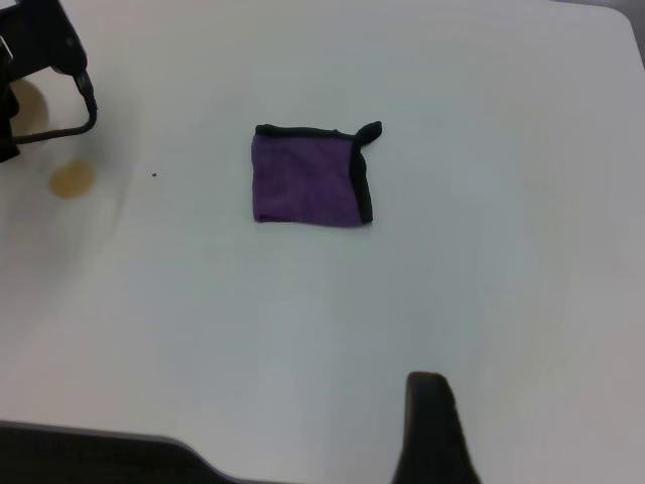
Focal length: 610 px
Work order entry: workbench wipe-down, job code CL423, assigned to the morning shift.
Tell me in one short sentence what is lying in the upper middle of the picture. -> It is a purple cloth with black edging.
Report the depth value at the surface at (579, 143). Give it in meters. -> The photo places the surface at (579, 143) at a depth of 0.640 m.
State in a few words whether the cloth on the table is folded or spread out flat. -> Folded
Please estimate how far the rag seen at (307, 182) lies from the surface at (314, 321). Give it in meters. -> The actual distance between the rag seen at (307, 182) and the surface at (314, 321) is close to 0.143 m.
The rag seen at (307, 182) is how far from the camera? Give it in meters. -> From the lens, the rag seen at (307, 182) is about 0.587 m away.
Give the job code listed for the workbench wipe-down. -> CL423
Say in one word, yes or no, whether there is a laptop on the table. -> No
